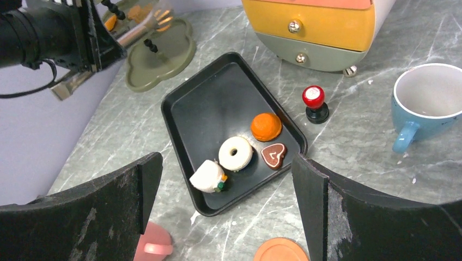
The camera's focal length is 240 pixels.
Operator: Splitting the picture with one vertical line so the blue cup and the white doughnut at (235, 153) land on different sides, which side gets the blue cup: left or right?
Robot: right
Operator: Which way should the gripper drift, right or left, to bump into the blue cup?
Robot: right
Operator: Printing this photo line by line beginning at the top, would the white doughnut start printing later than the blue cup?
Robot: yes
